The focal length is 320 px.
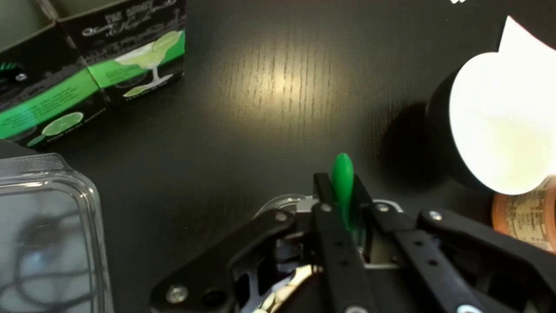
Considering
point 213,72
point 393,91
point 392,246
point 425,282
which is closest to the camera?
point 425,282

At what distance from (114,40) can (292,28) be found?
0.17 m

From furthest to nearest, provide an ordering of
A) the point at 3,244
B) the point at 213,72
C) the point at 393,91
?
the point at 393,91
the point at 213,72
the point at 3,244

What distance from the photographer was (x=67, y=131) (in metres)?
0.22

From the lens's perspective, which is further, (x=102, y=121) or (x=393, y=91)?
(x=393, y=91)

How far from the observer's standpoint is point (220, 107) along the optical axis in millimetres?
256

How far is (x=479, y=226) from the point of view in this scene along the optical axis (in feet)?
0.37

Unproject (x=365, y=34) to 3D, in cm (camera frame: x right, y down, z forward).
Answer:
(8.2, -12.1, 30.8)

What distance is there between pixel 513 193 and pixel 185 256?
0.830ft

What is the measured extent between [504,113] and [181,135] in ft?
0.92

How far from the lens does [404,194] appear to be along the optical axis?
29.7 cm

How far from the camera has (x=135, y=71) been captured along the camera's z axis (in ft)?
0.65

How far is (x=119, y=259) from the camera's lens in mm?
220

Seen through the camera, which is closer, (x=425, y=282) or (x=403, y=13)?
(x=425, y=282)

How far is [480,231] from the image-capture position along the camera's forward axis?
0.11 meters

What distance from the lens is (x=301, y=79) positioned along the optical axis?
11.08 inches

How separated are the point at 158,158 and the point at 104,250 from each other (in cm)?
7.1

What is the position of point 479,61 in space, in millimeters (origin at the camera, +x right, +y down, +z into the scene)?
(161, -79, 258)

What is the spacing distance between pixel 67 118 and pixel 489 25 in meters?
0.42

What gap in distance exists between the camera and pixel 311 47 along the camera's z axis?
288mm

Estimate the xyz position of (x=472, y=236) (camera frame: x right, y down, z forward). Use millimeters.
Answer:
(64, 26, 107)

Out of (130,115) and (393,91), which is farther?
(393,91)

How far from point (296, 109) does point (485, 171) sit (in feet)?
0.52
